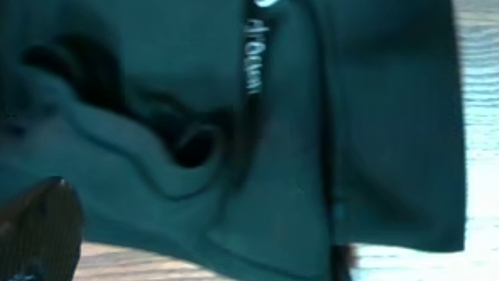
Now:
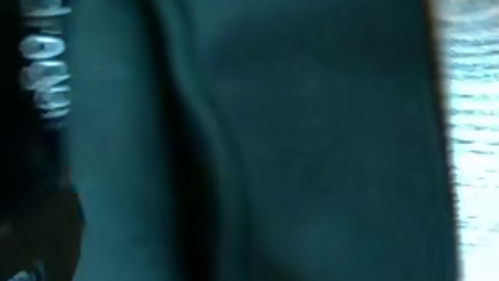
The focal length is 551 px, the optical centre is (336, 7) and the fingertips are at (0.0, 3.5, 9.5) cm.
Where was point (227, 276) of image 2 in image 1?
[339, 179]
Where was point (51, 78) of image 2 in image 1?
[252, 65]
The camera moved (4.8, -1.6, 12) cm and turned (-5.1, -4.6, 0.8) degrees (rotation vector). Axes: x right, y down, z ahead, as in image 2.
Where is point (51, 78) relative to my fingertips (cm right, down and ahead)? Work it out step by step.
Match in image 1: (252, 65)
Lens distortion: small
With the camera's turn undone = (252, 65) rotated by (5.1, 4.6, -0.8) degrees = (298, 16)
Disparity in x = 298 − 51 = 247 px
Pixels from centre = 298 − 336 = -38 px
Depth = (focal length × move right − pixels from centre × move ahead) ÷ disparity = (551 × 4.8 − (-38) × 12) ÷ 247 = (2644.8 − (-456)) ÷ 247 = 3100.8 ÷ 247 = 12.6 cm
Right of the camera = (x − centre x) × depth ÷ focal length = (51 − 336) × 12.6 ÷ 551 = -6.5 cm
Down from the camera = (y − centre y) × depth ÷ focal length = (78 − 7) × 12.6 ÷ 551 = 1.6 cm
From the fingertips = (right, down, depth) − fingertips = (-6.5, 1.6, 12.6) − (0.0, 3.5, 9.5) = (-6.5, -1.9, 3.1) cm
Between the fingers? no
